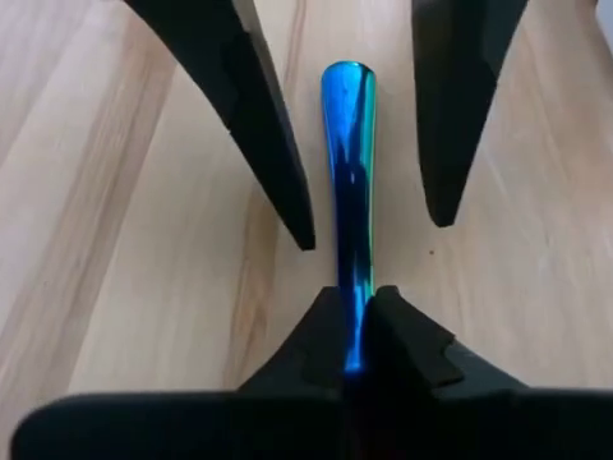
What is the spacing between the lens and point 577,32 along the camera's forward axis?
0.15 meters

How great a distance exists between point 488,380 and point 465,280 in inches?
1.91

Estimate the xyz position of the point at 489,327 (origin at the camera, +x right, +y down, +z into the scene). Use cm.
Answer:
(4.5, 2.4, 9.9)

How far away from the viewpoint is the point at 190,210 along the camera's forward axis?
114 mm

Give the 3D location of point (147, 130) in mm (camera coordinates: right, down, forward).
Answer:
(-48, -30, 126)

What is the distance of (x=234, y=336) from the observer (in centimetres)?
9.8

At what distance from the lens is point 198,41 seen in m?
0.07

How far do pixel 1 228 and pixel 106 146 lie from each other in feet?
0.12

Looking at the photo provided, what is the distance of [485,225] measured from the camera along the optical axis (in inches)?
4.41

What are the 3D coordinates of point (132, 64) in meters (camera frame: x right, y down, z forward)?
(-0.059, -0.056, 0.139)

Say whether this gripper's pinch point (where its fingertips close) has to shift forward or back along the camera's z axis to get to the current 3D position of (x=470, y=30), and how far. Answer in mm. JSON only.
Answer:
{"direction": "back", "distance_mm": 33}

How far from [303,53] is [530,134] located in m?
0.08

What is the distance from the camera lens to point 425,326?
0.263 ft

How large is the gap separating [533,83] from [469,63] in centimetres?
7.7

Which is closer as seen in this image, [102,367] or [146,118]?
[102,367]

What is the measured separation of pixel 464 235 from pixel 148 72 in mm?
113

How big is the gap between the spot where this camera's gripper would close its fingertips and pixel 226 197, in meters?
0.05

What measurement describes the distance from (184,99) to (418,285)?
92 mm

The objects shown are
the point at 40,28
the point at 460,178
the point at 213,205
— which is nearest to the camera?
the point at 460,178

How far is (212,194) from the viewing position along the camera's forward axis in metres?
0.12

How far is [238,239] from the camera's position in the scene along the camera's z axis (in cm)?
11.0

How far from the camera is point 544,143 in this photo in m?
0.12

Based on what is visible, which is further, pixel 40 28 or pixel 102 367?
pixel 40 28

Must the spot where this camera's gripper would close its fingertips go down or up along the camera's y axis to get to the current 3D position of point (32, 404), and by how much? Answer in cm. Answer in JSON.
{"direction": "down", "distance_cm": 1.9}

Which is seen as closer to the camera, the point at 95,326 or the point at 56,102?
the point at 95,326

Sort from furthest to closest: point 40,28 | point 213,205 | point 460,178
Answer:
1. point 40,28
2. point 213,205
3. point 460,178

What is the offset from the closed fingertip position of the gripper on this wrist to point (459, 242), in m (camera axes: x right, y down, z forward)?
(0.028, -0.016, 0.001)
